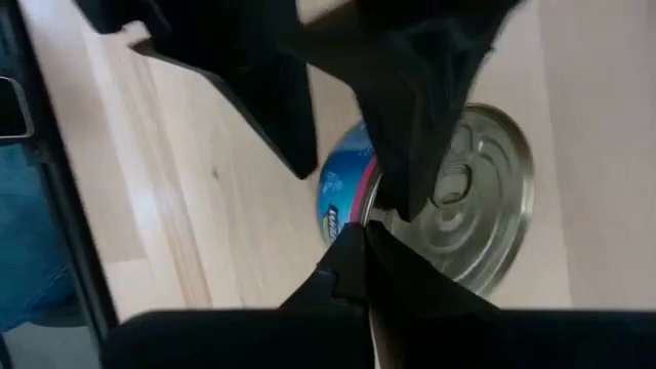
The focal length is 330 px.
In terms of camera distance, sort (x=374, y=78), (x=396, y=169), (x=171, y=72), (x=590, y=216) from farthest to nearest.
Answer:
(x=171, y=72), (x=590, y=216), (x=396, y=169), (x=374, y=78)

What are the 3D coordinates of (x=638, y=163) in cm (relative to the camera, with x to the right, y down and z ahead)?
(16.2, -1.1, 17.4)

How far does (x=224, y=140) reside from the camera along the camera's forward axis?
0.729 ft

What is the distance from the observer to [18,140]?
230 millimetres

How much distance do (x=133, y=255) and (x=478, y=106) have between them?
10.08 inches

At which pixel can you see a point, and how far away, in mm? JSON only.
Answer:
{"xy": [358, 246], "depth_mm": 87}

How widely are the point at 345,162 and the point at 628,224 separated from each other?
0.168 meters

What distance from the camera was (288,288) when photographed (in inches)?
9.07

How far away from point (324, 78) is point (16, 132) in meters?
0.215

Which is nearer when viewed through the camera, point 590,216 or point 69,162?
point 590,216

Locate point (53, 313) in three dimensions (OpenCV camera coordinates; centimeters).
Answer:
(-38.7, 18.2, 47.0)

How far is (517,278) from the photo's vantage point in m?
0.196

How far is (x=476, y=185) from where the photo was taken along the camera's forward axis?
13.0 centimetres

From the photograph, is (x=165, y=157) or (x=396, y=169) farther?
(x=165, y=157)

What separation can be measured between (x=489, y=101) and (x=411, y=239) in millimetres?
107

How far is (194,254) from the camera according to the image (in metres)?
0.242

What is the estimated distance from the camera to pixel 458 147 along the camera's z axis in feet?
0.400

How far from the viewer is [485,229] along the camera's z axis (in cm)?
13.4
